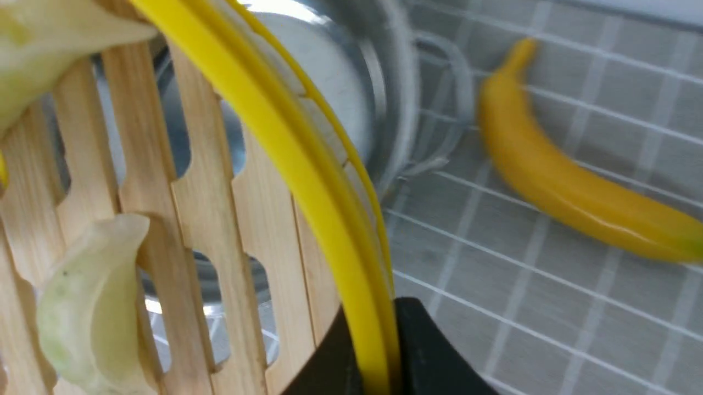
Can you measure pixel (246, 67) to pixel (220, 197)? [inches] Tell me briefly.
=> It's about 2.4 inches.
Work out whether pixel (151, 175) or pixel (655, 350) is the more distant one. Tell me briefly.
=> I think pixel (655, 350).
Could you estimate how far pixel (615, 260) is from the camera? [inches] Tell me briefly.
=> Looks like 13.0 inches.
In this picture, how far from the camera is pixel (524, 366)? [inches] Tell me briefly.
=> I'd say 13.2 inches.
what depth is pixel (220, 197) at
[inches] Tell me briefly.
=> I'd say 4.8 inches.
